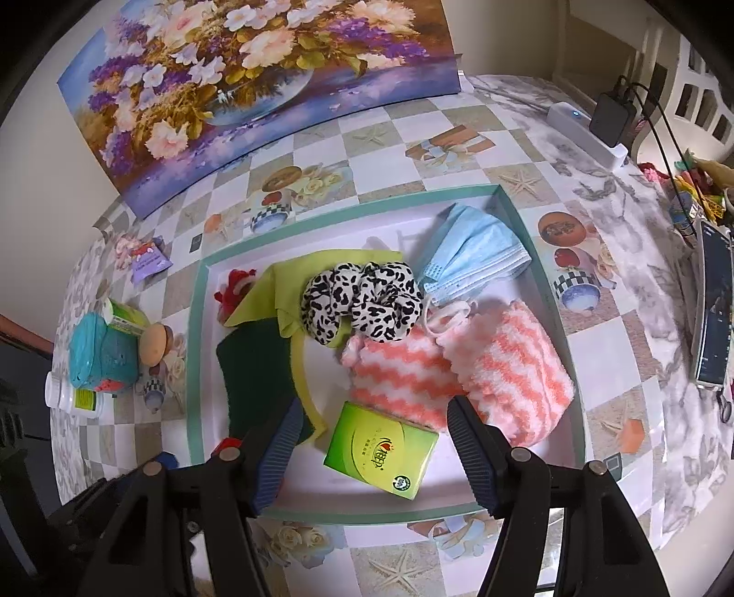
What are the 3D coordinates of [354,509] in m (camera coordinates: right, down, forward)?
(-0.013, 0.134, 0.171)

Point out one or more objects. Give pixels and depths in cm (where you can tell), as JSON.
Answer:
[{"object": "flower painting", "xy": [257, 87]}, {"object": "green sponge", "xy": [257, 371], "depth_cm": 18.7}, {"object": "green tissue pack", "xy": [380, 450], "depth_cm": 16.1}, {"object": "power strip", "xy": [587, 132]}, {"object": "yellow cloth", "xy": [287, 284], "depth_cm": 20.5}, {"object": "leopard scrunchie", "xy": [363, 303], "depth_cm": 16.8}]

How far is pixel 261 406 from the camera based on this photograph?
17.8cm

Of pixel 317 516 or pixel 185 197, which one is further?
pixel 185 197

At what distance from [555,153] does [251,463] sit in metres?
0.39

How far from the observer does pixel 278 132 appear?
0.32 m

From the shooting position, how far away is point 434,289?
0.18 m

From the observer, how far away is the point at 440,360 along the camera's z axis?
0.18 meters

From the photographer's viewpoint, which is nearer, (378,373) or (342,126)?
(378,373)

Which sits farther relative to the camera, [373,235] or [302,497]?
[373,235]

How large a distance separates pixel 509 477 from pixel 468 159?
11.54 inches

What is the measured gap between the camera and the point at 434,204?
221 millimetres

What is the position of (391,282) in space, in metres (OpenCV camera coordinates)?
(0.013, -0.027, 0.186)

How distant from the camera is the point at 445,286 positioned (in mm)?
182

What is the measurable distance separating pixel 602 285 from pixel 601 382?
0.08 meters

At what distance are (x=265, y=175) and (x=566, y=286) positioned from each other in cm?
35.7

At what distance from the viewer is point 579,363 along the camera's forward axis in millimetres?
173

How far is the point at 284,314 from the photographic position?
0.19 metres
